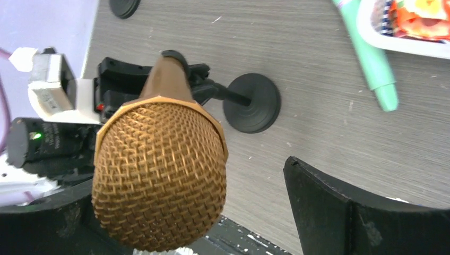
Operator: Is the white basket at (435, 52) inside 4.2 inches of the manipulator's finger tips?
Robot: No.
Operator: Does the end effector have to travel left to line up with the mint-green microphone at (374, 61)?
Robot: No.
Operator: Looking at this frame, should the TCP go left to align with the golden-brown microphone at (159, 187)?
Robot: Yes.
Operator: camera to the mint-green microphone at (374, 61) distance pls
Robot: About 12 inches.
